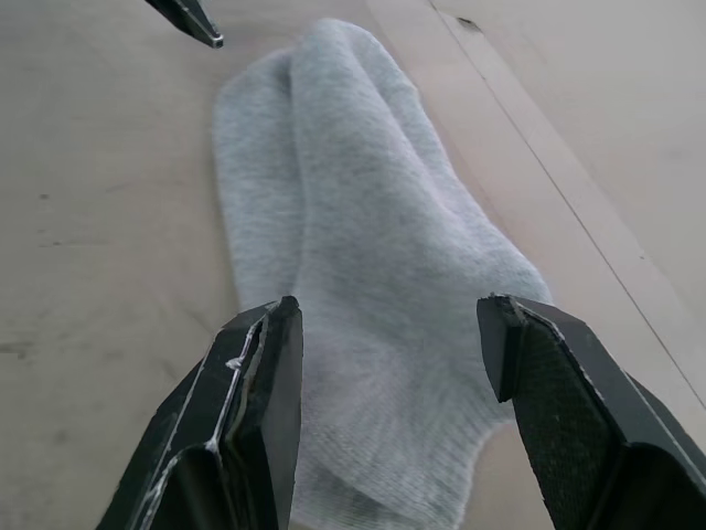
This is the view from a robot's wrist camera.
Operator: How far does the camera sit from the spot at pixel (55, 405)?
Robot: Somewhere near 114 mm.
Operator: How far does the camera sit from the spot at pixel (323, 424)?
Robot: Somewhere near 112 mm.
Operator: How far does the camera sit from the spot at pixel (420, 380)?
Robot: Somewhere near 112 mm.
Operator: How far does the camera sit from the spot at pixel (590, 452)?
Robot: Somewhere near 60 mm.
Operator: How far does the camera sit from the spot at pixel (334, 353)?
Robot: Somewhere near 114 mm.
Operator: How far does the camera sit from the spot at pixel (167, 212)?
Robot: Somewhere near 147 mm.
